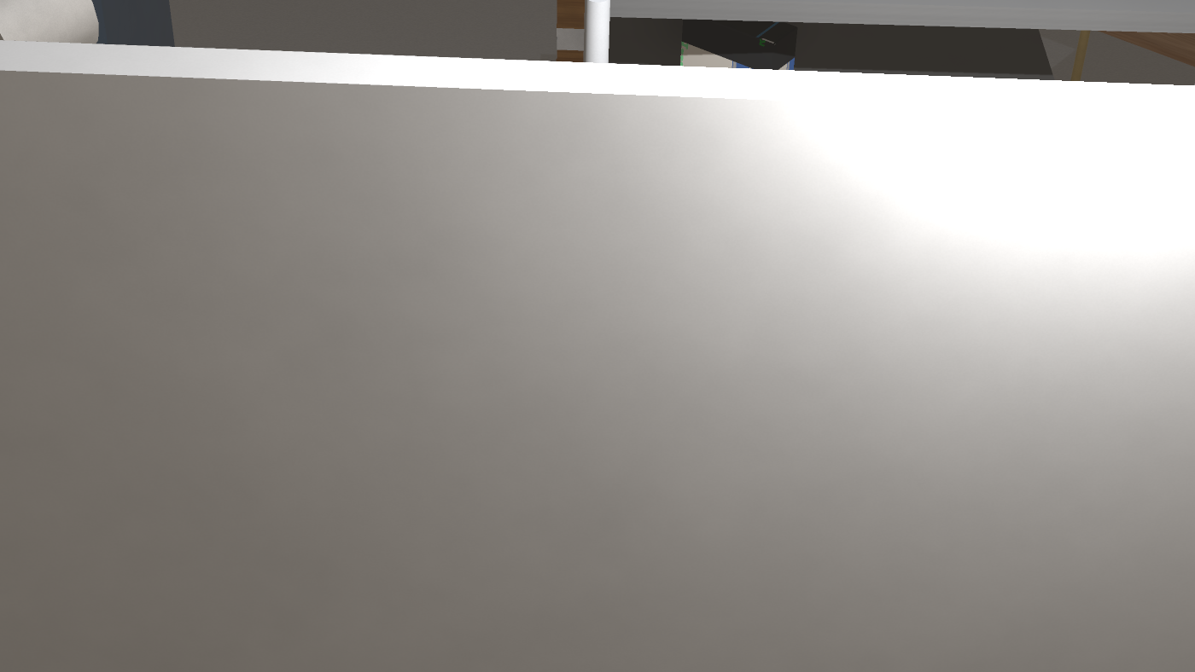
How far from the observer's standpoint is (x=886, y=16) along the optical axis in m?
0.98

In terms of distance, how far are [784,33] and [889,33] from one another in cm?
19.6

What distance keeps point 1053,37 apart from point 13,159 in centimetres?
269.0

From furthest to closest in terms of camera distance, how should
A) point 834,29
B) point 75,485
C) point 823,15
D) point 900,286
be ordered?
point 834,29, point 823,15, point 75,485, point 900,286

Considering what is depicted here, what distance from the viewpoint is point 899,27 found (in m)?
1.39

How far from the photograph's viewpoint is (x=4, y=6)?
1.29m

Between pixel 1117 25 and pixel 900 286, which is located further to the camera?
pixel 1117 25

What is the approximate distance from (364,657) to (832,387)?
24.7 cm

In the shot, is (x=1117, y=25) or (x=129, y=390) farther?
(x=1117, y=25)

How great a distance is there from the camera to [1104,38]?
3.18 metres

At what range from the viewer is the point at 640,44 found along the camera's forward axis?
4.474ft

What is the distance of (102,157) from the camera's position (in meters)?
0.69

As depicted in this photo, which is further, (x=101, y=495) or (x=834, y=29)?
(x=834, y=29)

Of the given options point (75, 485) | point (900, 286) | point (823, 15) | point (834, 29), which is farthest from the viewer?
point (834, 29)

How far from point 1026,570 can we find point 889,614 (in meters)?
0.06

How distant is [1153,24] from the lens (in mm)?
982

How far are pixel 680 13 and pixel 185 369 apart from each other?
34.9 centimetres

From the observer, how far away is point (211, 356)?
29.49 inches

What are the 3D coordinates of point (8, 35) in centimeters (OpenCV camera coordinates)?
(-38.5, -19.7, 129.0)

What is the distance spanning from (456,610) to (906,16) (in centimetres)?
37.8

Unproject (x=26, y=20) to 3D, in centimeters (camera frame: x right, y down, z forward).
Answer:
(-37.6, -20.8, 129.9)

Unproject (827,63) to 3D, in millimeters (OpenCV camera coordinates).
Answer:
(157, -187, 1350)

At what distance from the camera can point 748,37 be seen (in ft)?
3.97
